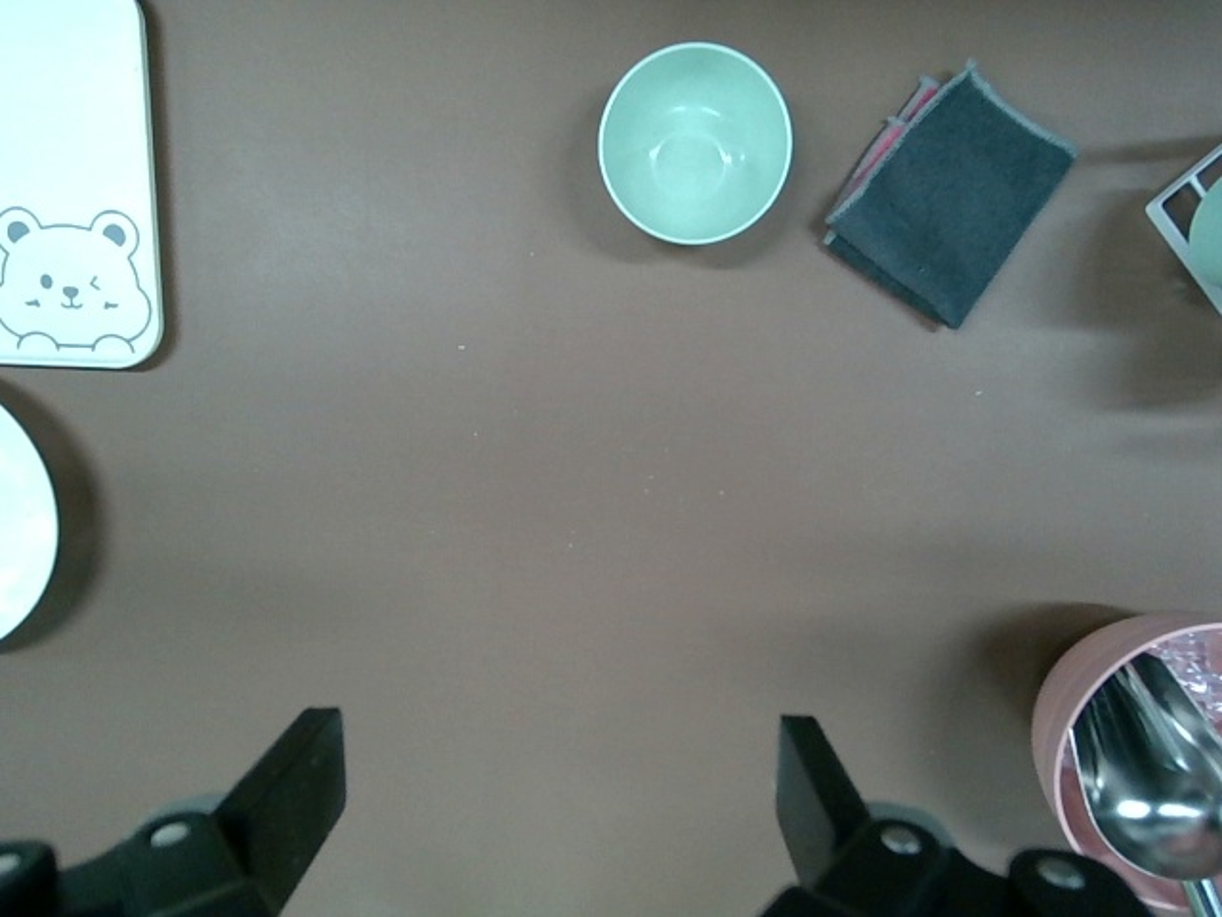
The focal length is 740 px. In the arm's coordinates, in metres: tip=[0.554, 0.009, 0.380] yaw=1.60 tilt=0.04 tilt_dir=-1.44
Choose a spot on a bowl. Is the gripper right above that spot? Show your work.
Bowl: at (694, 132)
Where the gripper would land: (616, 480)
Gap right in the image ≈ 0.055 m
Gap up in the image ≈ 0.237 m
Image right, in the arm's axes = (cos(yaw), sin(yaw)) = (cos(1.60), sin(1.60)) = (-0.029, 1.000)
Image up, in the arm's axes = (-sin(yaw), cos(yaw)) = (-1.000, -0.029)
Move = gap right * image right + gap up * image up = 0.055 * (-0.029, 1.000) + 0.237 * (-1.000, -0.029) = (-0.239, 0.048) m
New position = tip + move = (0.554, 0.009) + (-0.239, 0.048) = (0.315, 0.057) m
Length of the move = sqrt((-0.239)^2 + 0.048^2) = 0.244 m
Lined up (within 0.02 m)? 0.244 >= 0.02, so no
